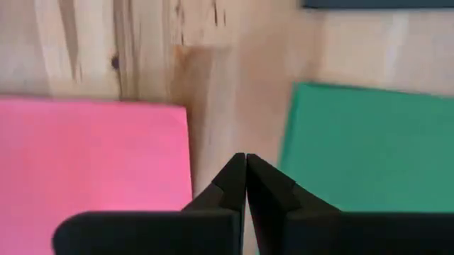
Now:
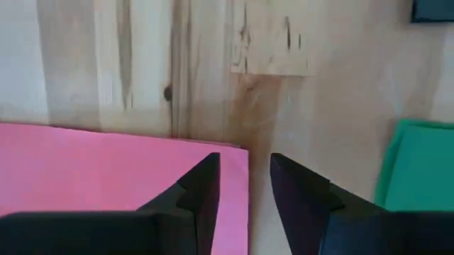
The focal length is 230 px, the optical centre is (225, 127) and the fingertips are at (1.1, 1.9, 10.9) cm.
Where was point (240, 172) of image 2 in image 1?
[181, 128]
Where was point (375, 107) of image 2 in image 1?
[281, 72]
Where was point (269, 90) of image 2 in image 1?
[202, 59]
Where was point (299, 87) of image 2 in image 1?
[225, 56]
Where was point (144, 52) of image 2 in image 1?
[88, 25]
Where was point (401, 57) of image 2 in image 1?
[297, 34]
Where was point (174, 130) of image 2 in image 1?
[123, 94]
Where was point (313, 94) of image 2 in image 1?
[236, 62]
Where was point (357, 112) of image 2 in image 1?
[269, 76]
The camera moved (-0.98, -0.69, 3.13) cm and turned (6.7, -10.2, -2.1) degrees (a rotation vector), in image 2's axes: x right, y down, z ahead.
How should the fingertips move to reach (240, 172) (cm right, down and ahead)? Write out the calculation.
Same point in image 1: (181, 128)
Lens distortion: small
Corrected for the turn = (181, 128) rotated by (-6.7, 10.2, 2.1) degrees = (222, 154)
Shift in x = 222 − 240 = -18 px
Pixels from centre = 222 − 225 = -3 px
Depth = (focal length × move right − pixels from centre × move ahead) ÷ shift = (230 × (-0.98) − (-3) × 3.13) ÷ (-18) = (-225.4 − (-9.39)) ÷ (-18) = -216.01 ÷ (-18) = 12.0 cm
Right of the camera = (x − centre x) × depth ÷ focal length = (240 − 225) × 12.0 ÷ 230 = 0.8 cm
Down from the camera = (y − centre y) × depth ÷ focal length = (172 − 127) × 12.0 ÷ 230 = 2.3 cm
From the fingertips = (right, down, depth) − fingertips = (0.8, 2.3, 12.0) − (1.1, 1.9, 10.9) = (-0.3, 0.4, 1.1) cm
Is that point where the fingertips would close? maybe
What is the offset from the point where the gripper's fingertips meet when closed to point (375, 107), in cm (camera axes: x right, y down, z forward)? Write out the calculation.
Same point in image 1: (281, 72)
Lens distortion: small
Corrected for the turn = (281, 72) rotated by (-6.7, 10.2, 2.1) degrees = (327, 100)
Shift in x = 327 − 375 = -48 px
Pixels from centre = 327 − 225 = 102 px
Depth = (focal length × move right − pixels from centre × move ahead) ÷ shift = (230 × (-0.98) − 102 × 3.13) ÷ (-48) = (-225.4 − 319.26) ÷ (-48) = -544.66 ÷ (-48) = 11.3 cm
Right of the camera = (x − centre x) × depth ÷ focal length = (375 − 225) × 11.3 ÷ 230 = 7.4 cm
Down from the camera = (y − centre y) × depth ÷ focal length = (107 − 127) × 11.3 ÷ 230 = -1.0 cm
From the fingertips = (right, down, depth) − fingertips = (7.4, -1.0, 11.3) − (1.1, 1.9, 10.9) = (6.3, -2.9, 0.4) cm
Is that point where the fingertips would close? no
